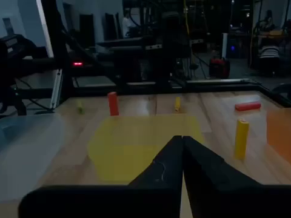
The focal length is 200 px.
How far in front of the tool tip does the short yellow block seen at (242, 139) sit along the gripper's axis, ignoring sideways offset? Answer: Approximately 22.6 centimetres
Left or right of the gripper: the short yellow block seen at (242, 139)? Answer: Right
